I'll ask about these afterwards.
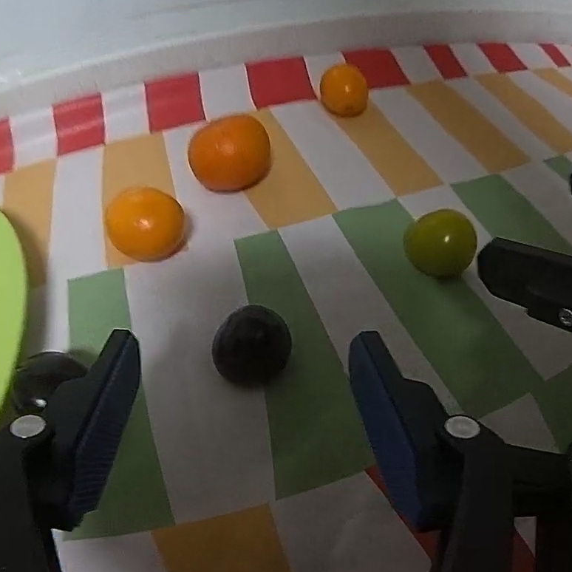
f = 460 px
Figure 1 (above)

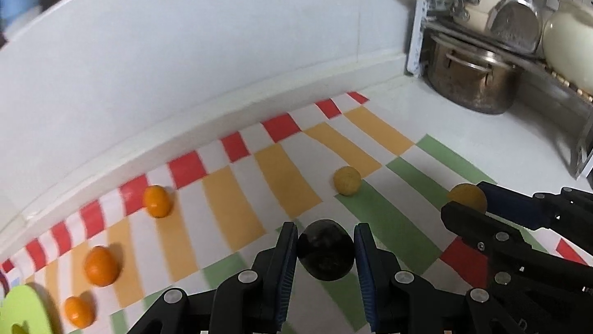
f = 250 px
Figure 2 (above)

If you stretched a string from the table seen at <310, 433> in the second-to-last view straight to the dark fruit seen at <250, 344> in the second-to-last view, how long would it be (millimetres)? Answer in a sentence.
It's about 37 millimeters.
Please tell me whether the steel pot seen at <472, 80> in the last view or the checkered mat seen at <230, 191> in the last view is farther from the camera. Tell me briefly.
The steel pot, I'd say.
